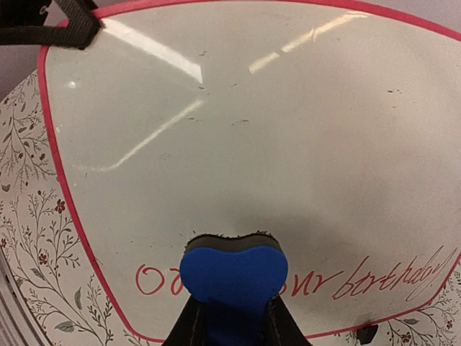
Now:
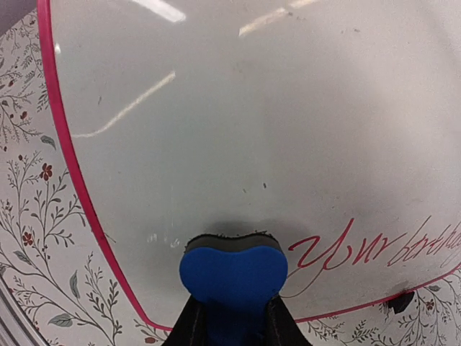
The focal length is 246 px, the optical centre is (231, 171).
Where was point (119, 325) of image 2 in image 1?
[111, 334]
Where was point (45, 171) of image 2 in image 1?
[59, 205]
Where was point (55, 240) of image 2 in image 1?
[65, 261]
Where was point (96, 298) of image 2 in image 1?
[94, 310]
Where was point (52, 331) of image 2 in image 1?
[57, 335]
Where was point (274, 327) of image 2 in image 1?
on the gripper
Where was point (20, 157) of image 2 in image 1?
[39, 192]
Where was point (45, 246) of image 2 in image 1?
[56, 266]
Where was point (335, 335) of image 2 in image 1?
out of view
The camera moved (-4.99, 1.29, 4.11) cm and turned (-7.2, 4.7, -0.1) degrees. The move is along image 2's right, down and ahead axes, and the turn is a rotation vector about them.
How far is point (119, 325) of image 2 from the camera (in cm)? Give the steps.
In image 1: (111, 334)
Lens distortion: too large to triangulate
Depth: about 18.3 cm
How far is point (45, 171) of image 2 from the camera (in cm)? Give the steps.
In image 1: (59, 205)
Lens distortion: too large to triangulate
Depth: about 21.5 cm
